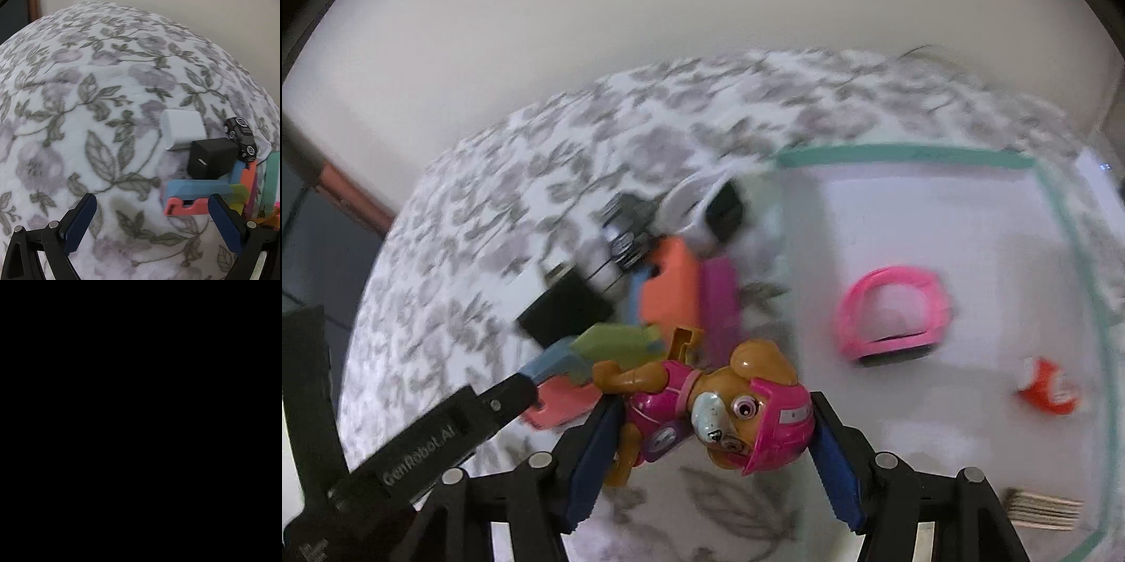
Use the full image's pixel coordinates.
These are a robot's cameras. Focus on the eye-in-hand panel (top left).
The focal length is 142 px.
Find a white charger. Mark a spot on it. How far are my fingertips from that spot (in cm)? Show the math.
Where the fingertips would meet: pixel (150, 192), depth ≈ 13.1 cm
White charger: pixel (182, 129), depth ≈ 13.9 cm
Forward = object depth - fingertip depth = 13.9 - 13.1 = 0.8 cm
Right of the fingertips ≈ 3.2 cm
Down from the fingertips ≈ -6.0 cm
Straight-line distance = sqrt(forward^2 + right^2 + down^2) = sqrt(0.8^2 + 3.2^2 + (-6.0)^2) = 6.8 cm
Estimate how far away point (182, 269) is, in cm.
12.4
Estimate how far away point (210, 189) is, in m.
0.118
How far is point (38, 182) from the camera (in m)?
0.114
